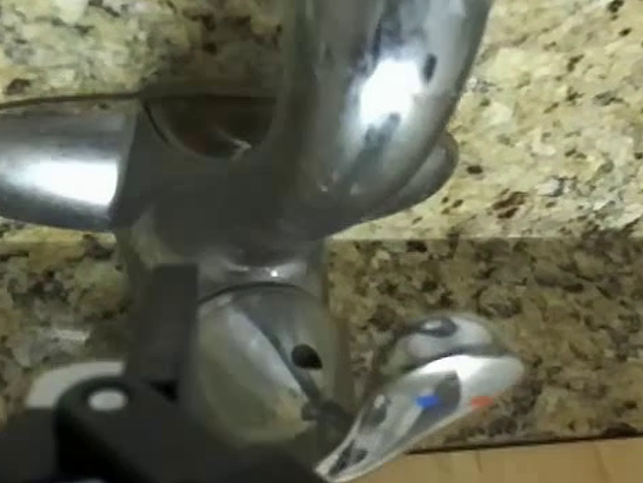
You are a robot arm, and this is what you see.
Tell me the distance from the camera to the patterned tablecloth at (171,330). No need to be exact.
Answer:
not in view
What's the range from the camera to the chrome faucet at (365,60)? No need to be exact.
Answer:
18 cm
Range to point (35,316)? No need to be exact.
Answer:
31 cm
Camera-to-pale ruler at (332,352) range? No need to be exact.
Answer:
can't see any pale ruler
how far point (0,253) from point (50,176)
No need to be exact.
Answer:
5 cm
